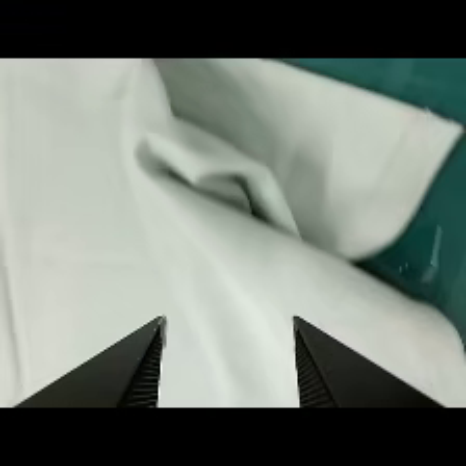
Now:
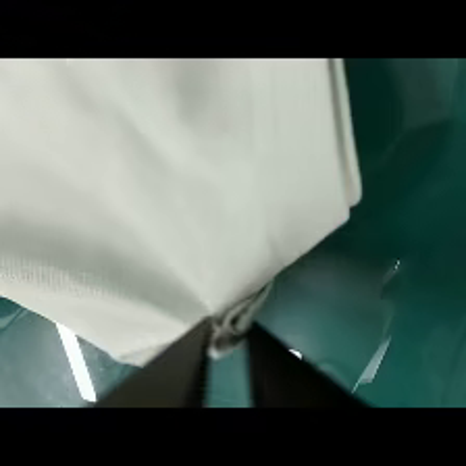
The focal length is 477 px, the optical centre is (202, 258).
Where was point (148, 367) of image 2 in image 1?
on the gripper
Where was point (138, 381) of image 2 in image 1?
on the gripper
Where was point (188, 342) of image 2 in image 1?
on the gripper
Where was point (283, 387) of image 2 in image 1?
on the gripper
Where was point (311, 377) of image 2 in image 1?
on the gripper
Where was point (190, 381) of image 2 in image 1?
on the gripper
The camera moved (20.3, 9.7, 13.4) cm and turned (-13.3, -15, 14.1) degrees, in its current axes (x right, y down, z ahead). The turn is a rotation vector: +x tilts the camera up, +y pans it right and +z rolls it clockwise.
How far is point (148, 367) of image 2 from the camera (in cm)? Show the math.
Same point in image 1: it moves with the camera, so can't triangulate
Estimated depth ≈ 12.5 cm
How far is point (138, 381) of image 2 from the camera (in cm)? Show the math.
Same point in image 1: it moves with the camera, so can't triangulate
Estimated depth ≈ 11.6 cm
